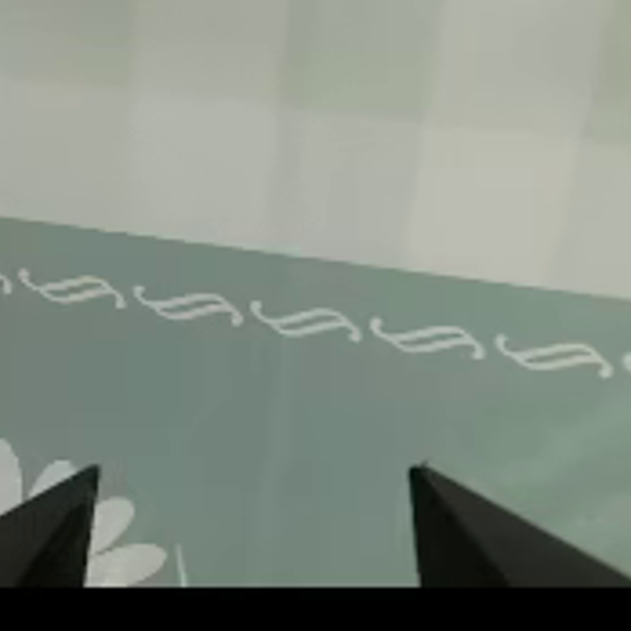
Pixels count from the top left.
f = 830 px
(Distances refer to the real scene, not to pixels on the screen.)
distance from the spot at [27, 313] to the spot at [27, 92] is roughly 2.6 inches
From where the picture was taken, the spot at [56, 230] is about 9.7 inches away.
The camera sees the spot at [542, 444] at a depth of 10.1 inches.
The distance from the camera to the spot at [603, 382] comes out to 9.8 inches.
